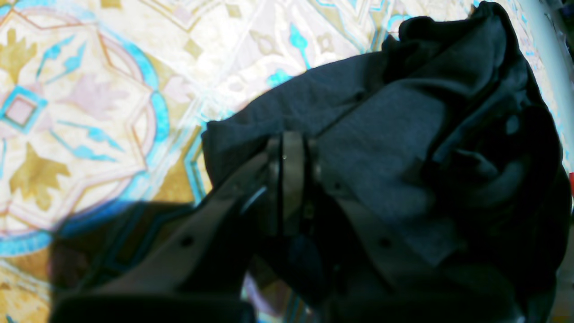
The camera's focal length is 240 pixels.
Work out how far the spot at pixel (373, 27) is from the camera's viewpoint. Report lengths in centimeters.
Close to 20.7 cm.
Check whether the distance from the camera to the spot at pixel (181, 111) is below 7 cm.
nope
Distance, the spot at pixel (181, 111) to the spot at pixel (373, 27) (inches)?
approx 7.0 in
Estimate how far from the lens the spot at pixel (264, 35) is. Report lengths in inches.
Estimated at 6.0 in.
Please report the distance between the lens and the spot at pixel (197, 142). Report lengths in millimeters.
About 121 mm from the camera.
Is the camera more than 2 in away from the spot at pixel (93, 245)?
yep
